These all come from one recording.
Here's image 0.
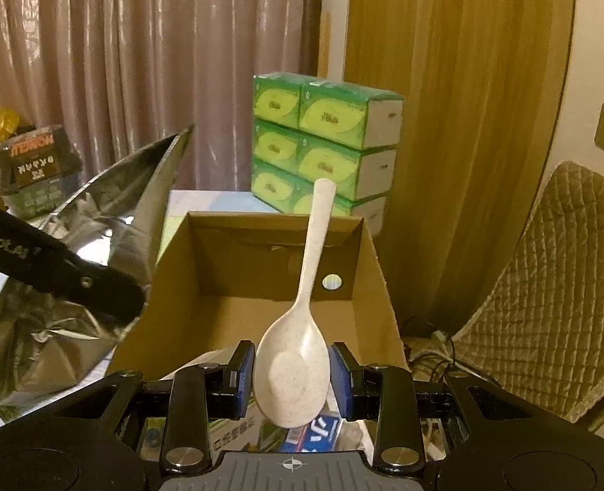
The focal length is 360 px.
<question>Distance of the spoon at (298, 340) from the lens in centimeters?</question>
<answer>13.3 cm</answer>
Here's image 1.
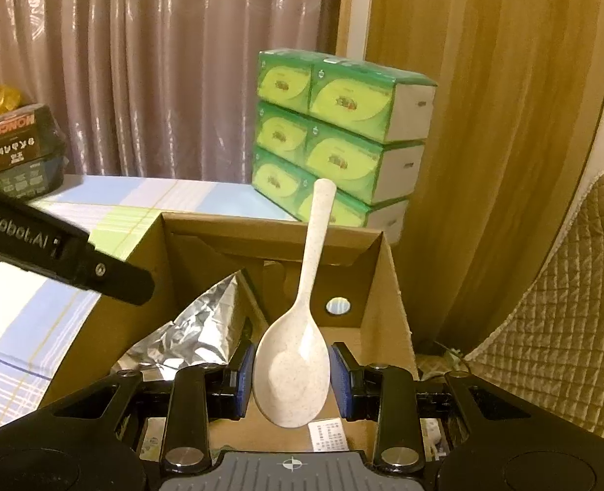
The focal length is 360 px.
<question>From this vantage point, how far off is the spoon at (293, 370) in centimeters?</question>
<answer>12.9 cm</answer>
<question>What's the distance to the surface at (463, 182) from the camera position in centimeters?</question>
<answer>64.0 cm</answer>
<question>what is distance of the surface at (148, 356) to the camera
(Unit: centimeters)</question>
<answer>27.2 cm</answer>
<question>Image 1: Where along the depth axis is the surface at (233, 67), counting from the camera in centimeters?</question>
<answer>128.0 cm</answer>
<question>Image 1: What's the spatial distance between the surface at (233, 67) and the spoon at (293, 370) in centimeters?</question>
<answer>138.7 cm</answer>
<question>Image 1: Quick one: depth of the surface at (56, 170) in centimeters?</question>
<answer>60.0 cm</answer>
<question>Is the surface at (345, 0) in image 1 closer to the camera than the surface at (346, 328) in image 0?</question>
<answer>No</answer>
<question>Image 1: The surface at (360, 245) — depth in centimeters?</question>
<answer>33.4 cm</answer>
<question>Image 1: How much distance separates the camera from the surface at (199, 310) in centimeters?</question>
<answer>32.2 cm</answer>
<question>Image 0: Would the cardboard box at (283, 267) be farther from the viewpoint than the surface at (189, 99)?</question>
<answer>No</answer>
